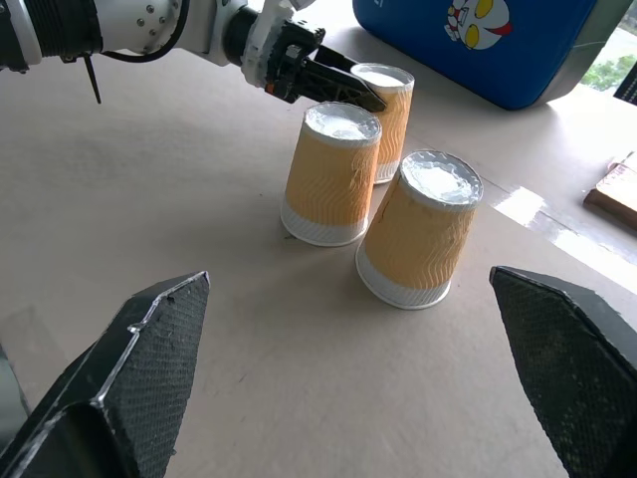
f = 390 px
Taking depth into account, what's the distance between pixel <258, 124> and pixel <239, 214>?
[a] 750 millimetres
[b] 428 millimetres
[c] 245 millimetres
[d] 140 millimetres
d

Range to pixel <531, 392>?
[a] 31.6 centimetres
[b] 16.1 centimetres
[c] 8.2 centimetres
c

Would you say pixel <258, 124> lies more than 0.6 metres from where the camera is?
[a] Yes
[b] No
b

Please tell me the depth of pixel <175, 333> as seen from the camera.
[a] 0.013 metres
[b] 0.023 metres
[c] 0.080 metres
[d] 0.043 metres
c

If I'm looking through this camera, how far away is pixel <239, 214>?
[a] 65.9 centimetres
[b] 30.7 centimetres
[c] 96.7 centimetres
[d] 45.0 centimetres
b

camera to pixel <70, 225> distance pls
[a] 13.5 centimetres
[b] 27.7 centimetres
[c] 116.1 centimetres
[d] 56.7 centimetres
b

